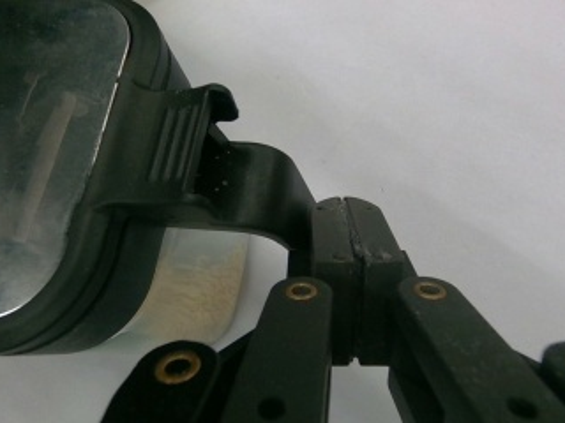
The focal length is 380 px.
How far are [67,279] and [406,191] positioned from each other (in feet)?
0.380

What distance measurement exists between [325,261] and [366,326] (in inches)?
0.63

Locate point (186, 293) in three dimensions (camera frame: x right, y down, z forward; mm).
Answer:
(-37, 32, 151)

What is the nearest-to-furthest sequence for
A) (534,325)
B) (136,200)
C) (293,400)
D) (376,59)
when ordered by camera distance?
(293,400)
(136,200)
(534,325)
(376,59)

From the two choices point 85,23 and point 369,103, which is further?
point 369,103

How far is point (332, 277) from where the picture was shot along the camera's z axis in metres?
0.077

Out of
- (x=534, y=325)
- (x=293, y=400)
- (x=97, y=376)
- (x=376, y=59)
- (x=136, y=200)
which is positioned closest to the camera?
(x=293, y=400)

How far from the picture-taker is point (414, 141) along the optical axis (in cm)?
15.4

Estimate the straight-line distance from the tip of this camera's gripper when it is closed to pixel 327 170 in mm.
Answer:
53

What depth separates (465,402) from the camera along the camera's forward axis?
4.6cm

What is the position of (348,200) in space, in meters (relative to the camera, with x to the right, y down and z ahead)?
(0.018, -0.003, 0.105)

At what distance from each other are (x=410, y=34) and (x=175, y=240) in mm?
140

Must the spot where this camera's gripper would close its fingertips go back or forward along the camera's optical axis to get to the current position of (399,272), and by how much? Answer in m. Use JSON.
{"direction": "back", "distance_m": 0.035}

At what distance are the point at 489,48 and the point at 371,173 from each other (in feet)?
0.263

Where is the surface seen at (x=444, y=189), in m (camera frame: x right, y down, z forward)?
(0.063, -0.009, 0.145)

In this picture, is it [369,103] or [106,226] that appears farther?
[369,103]

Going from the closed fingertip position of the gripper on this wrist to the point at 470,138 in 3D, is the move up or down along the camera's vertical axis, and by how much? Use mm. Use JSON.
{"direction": "up", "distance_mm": 38}

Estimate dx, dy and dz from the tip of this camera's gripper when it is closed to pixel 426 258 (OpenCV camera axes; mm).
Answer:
(35, 9, 26)

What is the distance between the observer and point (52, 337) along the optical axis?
0.279 feet

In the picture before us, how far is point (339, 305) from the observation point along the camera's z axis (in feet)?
0.255

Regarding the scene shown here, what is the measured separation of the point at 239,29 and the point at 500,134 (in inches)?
5.28

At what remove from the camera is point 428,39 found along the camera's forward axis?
171 mm

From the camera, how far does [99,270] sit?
8.6 centimetres

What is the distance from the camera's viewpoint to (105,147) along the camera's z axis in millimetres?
87

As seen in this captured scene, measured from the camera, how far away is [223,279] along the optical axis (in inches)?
5.90

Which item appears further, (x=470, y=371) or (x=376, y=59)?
(x=376, y=59)

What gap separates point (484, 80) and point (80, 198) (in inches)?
6.22
